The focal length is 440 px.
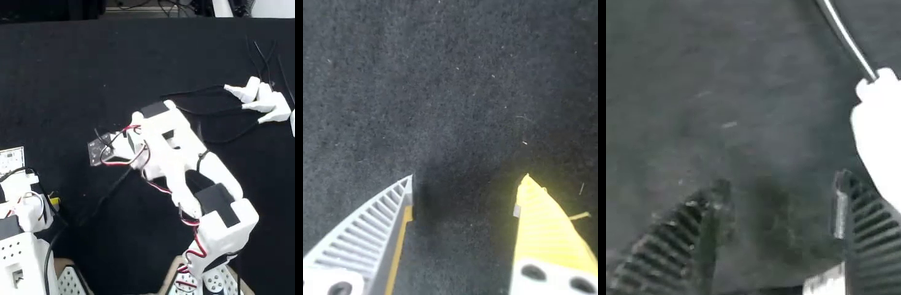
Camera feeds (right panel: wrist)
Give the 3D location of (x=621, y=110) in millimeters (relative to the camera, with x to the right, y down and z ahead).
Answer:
(-42, -12, 141)

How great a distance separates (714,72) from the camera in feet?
0.42

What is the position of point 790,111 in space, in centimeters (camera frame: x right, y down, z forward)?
(1.1, -1.1, 13.1)

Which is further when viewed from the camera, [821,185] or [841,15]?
[821,185]

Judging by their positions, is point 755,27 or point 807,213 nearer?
point 755,27

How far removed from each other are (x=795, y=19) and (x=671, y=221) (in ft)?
0.20

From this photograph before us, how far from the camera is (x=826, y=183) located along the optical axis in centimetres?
14.1

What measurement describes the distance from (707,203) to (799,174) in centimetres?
3.5

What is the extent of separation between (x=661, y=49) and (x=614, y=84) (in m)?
0.02

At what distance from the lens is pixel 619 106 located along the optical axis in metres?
0.14

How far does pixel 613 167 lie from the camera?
15.4 cm

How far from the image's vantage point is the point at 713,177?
0.486 feet

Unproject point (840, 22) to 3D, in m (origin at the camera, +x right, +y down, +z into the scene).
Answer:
(0.023, -0.033, 0.114)

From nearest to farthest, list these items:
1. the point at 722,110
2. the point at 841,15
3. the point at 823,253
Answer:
the point at 841,15, the point at 722,110, the point at 823,253

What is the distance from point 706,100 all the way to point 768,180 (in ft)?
0.11

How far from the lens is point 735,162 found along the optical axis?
14.4cm

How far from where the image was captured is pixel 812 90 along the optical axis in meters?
0.13

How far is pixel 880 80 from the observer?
0.388ft

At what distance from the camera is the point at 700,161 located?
14.6 cm

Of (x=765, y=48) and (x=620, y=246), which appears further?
(x=620, y=246)

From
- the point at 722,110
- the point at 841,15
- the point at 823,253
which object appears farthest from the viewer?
the point at 823,253

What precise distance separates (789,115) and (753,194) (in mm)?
33
